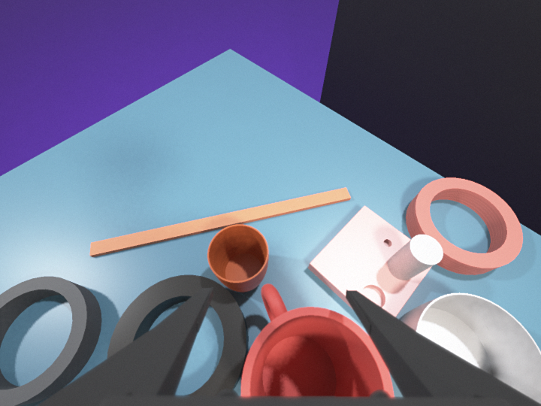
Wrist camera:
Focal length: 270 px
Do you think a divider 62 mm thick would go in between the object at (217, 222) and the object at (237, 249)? No.
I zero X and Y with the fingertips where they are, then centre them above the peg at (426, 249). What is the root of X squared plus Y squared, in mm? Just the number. 132
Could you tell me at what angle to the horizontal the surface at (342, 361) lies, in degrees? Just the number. 87
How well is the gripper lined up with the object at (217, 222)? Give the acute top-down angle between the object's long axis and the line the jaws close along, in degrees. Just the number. 14
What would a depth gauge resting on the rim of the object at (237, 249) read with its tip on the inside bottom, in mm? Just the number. 57
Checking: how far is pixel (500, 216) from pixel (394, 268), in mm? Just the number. 140
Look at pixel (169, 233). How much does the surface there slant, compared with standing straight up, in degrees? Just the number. 89
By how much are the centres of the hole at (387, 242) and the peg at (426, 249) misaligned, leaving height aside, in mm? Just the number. 26
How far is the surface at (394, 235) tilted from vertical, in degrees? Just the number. 90
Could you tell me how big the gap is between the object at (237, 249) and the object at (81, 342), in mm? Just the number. 116
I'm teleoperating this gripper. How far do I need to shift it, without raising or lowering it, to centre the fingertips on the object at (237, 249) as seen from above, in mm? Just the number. 56
